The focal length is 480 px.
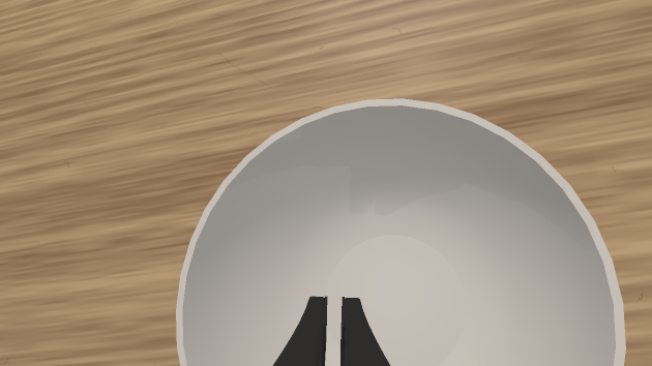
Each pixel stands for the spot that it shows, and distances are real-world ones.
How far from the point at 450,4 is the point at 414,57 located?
3.6 centimetres

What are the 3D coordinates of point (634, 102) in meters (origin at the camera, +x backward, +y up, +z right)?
(-0.233, 0.039, 0.149)

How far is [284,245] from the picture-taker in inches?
9.48

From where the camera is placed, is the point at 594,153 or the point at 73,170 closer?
the point at 594,153

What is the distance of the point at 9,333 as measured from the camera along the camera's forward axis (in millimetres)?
289

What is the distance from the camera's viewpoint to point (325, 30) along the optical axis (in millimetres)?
283

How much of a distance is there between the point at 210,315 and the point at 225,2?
19.5 cm

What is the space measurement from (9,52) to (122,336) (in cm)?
21.9

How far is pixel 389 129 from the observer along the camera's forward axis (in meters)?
0.213

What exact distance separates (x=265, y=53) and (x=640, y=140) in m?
0.203

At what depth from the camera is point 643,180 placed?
22.5 centimetres

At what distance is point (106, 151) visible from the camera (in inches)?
11.88

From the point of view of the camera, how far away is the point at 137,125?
0.985 ft

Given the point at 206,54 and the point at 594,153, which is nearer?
the point at 594,153

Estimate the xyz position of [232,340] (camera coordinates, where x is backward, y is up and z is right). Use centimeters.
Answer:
(-21.9, -7.1, -4.2)

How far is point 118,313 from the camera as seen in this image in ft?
0.902

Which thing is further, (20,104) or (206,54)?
(20,104)
